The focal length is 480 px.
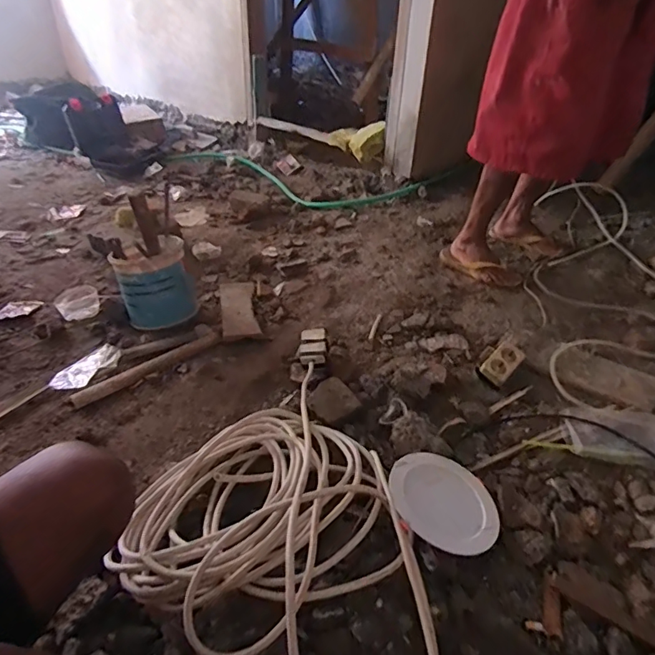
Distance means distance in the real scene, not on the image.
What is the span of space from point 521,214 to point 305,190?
0.908m

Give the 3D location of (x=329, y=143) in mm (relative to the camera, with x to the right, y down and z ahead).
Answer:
(6, -762, 1990)

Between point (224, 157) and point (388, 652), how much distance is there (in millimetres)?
2149

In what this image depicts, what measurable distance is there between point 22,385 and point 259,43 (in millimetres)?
1769

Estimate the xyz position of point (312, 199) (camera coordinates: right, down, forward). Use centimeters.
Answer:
(-6.2, -51.5, 193.8)

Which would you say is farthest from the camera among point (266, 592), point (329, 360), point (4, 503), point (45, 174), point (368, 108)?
point (368, 108)

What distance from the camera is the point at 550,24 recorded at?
3.236ft

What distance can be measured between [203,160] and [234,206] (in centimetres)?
61.6

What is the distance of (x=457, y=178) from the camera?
1862 millimetres

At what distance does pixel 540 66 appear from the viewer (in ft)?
3.378

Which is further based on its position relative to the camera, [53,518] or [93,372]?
[93,372]

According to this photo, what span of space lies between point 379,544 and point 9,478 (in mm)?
515

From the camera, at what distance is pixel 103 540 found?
468 mm

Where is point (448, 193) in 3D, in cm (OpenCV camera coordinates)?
(46.8, -52.1, 186.0)

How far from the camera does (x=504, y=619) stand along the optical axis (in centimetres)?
65.3

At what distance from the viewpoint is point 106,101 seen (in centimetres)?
217.9

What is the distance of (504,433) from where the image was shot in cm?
92.8

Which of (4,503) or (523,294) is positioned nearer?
(4,503)

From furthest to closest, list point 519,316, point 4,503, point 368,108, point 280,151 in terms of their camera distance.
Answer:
point 368,108
point 280,151
point 519,316
point 4,503

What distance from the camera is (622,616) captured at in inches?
26.05

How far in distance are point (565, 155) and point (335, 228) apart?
0.796 meters

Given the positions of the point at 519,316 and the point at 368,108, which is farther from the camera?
the point at 368,108

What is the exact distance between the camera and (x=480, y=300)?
1.298 meters
